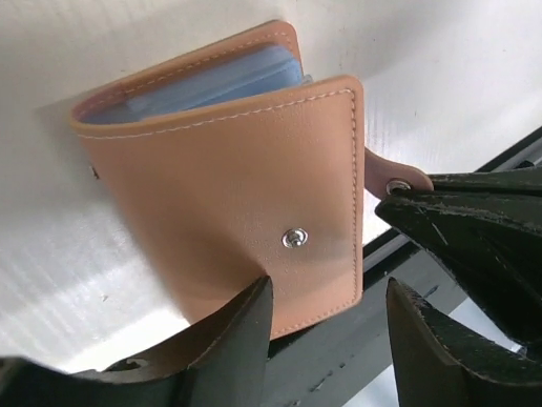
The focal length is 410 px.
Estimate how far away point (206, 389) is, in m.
0.072
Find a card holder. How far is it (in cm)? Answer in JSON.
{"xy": [236, 191], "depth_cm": 12.6}
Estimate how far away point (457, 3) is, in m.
0.189
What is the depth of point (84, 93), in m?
0.111
